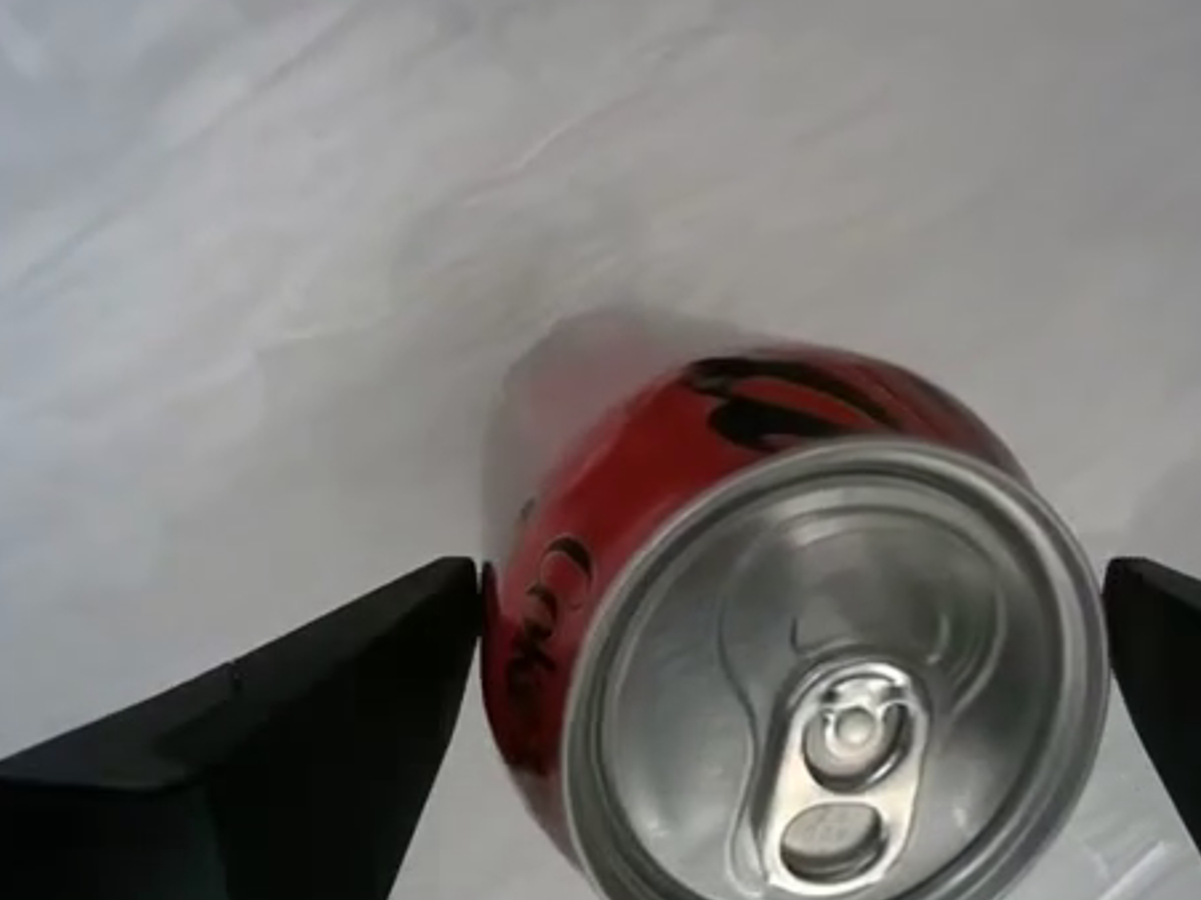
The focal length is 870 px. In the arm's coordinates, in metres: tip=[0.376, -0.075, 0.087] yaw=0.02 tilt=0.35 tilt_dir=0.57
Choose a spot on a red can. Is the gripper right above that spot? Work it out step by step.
Red can: pixel (656, 406)
Spot straight below the gripper: (782, 594)
Gap right in the image ≈ -0.016 m
Gap up in the image ≈ 0.024 m
Image right, in the arm's axes = (cos(yaw), sin(yaw)) = (cos(0.02), sin(0.02)) = (1.000, 0.020)
Image up, in the arm's axes = (-sin(yaw), cos(yaw)) = (-0.020, 1.000)
Move = gap right × image right + gap up × image up = -0.016 × (1.000, 0.020) + 0.024 × (-0.020, 1.000) = (-0.016, 0.024) m
Target = tip + move = (0.376, -0.075) + (-0.016, 0.024) = (0.360, -0.051) m
Distance to move = √((-0.016)² + 0.024²) = 0.029 m
Lined up (within 0.02 m)? 0.029 ≥ 0.02, so no
